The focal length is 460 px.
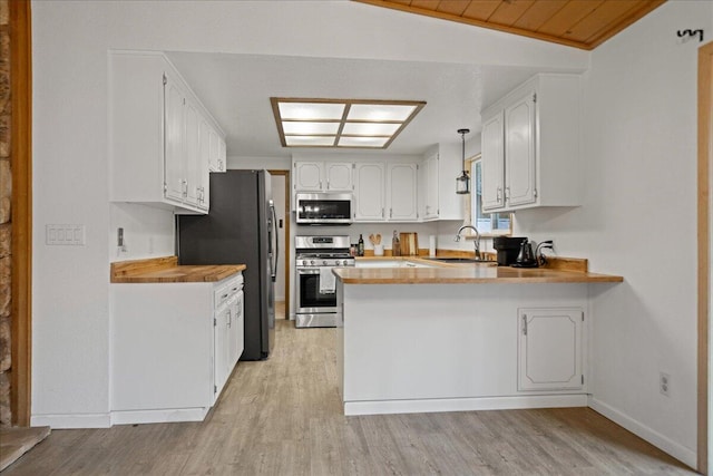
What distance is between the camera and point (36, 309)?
2.63 m

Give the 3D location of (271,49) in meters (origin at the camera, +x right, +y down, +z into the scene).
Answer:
(-0.51, -1.13, 2.77)

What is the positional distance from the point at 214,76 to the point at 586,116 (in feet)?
8.24

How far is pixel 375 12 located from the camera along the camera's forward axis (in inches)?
112

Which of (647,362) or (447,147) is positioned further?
(447,147)

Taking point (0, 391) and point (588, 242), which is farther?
point (588, 242)

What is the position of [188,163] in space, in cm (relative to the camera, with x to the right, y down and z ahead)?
(-123, -55, 339)

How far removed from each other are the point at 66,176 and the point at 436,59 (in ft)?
7.55

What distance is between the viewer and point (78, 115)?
2.65 meters

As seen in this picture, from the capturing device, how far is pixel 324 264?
574 cm

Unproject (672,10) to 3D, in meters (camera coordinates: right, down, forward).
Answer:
(1.62, -1.16, 2.37)

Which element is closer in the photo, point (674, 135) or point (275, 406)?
point (674, 135)

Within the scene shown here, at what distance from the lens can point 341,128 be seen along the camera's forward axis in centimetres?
457

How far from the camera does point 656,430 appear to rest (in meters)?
2.47

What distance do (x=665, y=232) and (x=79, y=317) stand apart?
3.23m

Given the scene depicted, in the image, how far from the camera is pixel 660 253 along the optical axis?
2.45m

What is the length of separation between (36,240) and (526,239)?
3.32 meters

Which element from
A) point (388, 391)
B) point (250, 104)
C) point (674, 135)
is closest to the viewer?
point (674, 135)

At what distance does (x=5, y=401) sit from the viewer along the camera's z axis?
256 centimetres

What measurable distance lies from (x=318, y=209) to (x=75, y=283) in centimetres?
348

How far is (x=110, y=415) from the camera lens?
268 centimetres

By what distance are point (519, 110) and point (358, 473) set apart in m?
2.62

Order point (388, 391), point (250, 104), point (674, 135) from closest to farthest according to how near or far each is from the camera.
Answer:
1. point (674, 135)
2. point (388, 391)
3. point (250, 104)
